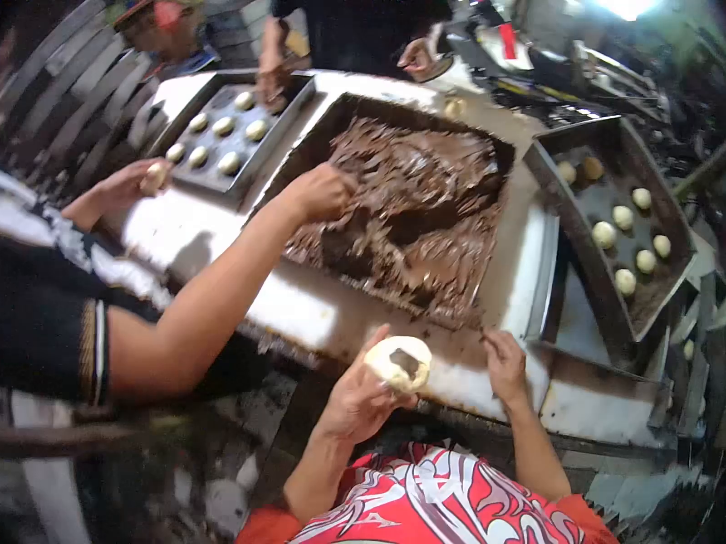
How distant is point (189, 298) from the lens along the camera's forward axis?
0.26 metres

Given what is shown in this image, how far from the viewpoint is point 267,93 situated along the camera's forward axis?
1.981 ft

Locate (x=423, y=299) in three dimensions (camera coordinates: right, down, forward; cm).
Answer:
(9.4, 4.2, 43.4)

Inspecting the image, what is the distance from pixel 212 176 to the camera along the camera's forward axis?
60.5 cm

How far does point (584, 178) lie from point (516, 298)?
0.29 m

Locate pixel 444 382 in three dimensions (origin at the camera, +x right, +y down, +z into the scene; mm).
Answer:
(140, 189, 445)

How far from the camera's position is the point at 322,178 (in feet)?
1.29

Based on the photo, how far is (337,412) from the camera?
0.939ft

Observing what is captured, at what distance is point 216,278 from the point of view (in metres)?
0.28

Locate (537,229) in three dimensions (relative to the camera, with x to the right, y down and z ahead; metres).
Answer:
(0.355, -0.088, 0.493)

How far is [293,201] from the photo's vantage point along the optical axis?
0.36m

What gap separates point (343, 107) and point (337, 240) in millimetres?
334

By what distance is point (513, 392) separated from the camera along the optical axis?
0.35m

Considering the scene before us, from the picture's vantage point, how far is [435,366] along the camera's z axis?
45.7cm
